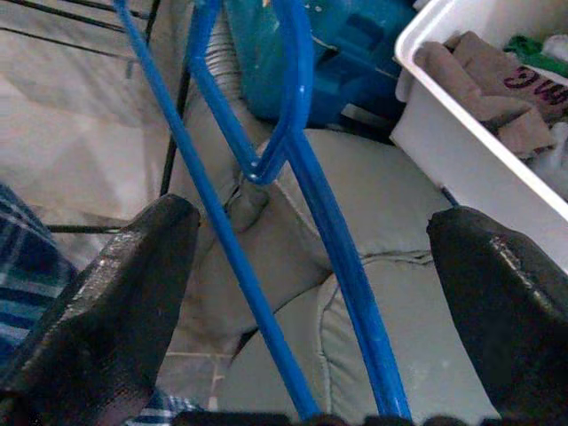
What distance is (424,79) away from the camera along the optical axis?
437mm

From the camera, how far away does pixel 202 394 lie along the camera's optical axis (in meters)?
0.762

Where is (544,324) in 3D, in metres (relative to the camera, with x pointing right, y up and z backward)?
(0.044, -0.020, -0.061)

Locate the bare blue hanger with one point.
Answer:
[267, 160]

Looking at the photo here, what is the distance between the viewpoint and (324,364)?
33.3 centimetres

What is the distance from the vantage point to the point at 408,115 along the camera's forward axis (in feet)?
1.669

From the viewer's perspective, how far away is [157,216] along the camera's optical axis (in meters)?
0.082

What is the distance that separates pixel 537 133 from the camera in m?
0.394

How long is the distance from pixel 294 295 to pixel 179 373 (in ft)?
1.585

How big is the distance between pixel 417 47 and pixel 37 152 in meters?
0.912

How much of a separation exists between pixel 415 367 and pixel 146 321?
303 mm

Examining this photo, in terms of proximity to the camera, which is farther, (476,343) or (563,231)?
(563,231)

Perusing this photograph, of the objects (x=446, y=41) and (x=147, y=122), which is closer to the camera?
(x=446, y=41)

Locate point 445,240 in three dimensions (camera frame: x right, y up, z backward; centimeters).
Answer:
(4.2, -0.8, -9.3)

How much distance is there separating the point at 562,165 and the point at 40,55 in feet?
4.228

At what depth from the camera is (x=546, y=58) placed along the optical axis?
0.497m

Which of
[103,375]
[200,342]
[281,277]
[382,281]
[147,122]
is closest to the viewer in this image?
[103,375]

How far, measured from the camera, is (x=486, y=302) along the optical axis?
7.5 centimetres
